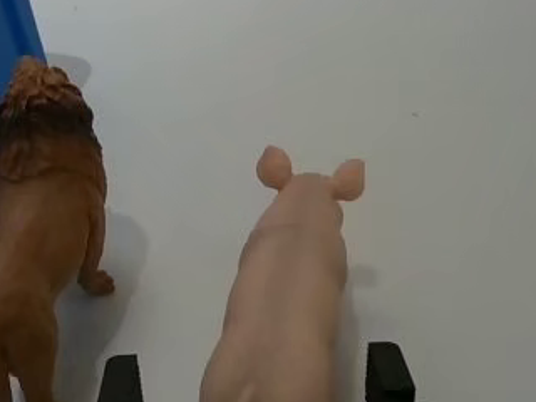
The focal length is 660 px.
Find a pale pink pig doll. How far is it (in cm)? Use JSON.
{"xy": [268, 374], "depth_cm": 14.8}
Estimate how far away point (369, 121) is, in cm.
27.7
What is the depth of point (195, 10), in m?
0.345
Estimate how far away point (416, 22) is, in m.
0.325
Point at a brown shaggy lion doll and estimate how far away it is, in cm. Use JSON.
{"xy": [42, 148], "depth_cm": 18.0}
